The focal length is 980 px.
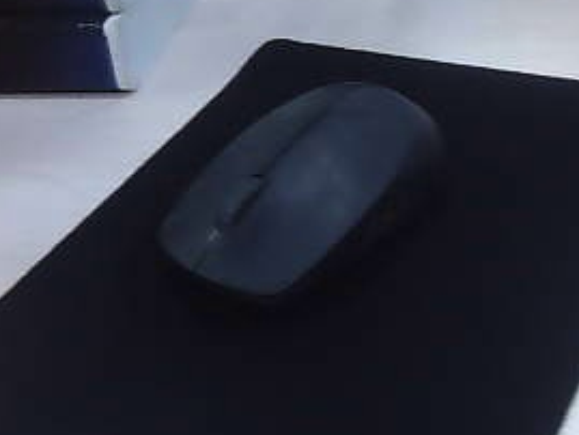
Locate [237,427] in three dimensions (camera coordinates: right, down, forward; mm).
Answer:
(-14, 56, 260)

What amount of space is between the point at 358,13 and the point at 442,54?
2.16 inches

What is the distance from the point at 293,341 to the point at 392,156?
0.213 ft

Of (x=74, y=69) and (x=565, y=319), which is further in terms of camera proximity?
(x=74, y=69)

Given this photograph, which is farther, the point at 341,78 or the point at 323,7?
the point at 323,7

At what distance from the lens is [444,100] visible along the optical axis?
0.367 m

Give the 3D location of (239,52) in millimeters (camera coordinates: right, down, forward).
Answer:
(-20, -69, 424)

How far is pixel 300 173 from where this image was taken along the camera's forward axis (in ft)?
0.965

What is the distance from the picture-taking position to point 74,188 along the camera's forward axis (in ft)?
1.200

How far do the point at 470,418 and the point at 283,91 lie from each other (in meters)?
0.183

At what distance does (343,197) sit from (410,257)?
30 mm

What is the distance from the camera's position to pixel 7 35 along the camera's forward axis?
1.356ft

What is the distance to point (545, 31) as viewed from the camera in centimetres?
39.6

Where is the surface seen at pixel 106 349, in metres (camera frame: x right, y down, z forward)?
(-0.054, 0.039, 0.292)

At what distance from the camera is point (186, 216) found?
302mm

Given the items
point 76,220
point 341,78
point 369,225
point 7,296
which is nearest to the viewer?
point 369,225

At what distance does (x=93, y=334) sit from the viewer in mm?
298

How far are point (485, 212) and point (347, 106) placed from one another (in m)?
0.055

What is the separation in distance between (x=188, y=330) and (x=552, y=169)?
5.18 inches

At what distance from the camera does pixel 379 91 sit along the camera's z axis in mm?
320

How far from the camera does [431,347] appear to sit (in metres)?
0.269

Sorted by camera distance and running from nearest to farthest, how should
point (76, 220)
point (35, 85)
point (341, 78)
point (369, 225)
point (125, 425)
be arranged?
1. point (125, 425)
2. point (369, 225)
3. point (76, 220)
4. point (341, 78)
5. point (35, 85)

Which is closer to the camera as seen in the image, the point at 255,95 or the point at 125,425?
the point at 125,425
